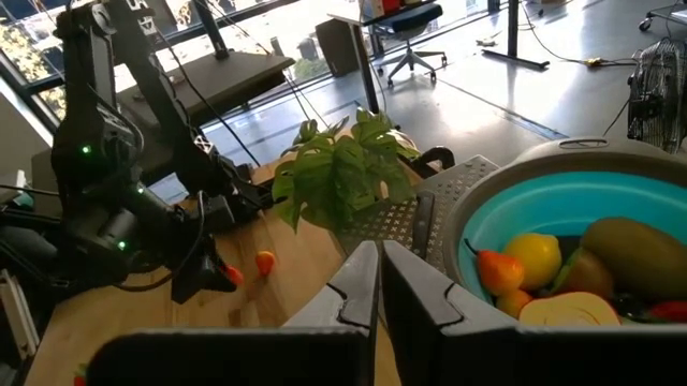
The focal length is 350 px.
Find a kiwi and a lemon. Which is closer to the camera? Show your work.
Kiwi: at (636, 255), depth ≈ 23.6 cm
Lemon: at (534, 257), depth ≈ 26.4 cm
Comparison: 23.6 < 26.4
Answer: kiwi
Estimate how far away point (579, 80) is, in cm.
241.3
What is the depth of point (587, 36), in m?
2.889
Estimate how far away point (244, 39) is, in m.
3.320
